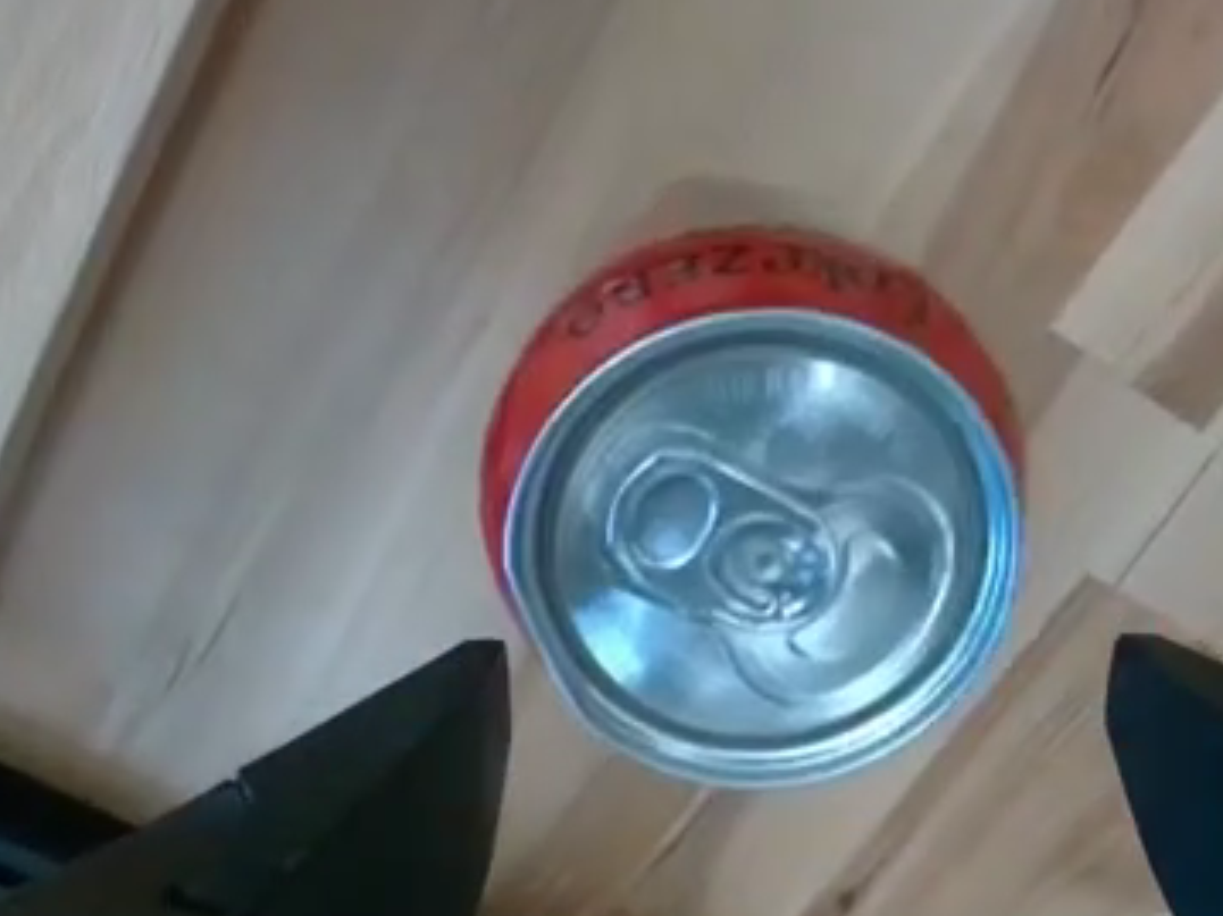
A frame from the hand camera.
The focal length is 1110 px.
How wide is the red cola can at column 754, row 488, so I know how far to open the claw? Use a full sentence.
The width of the red cola can at column 754, row 488 is 0.058 m.

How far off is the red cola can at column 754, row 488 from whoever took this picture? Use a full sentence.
The distance from the camera to the red cola can at column 754, row 488 is 0.115 m.

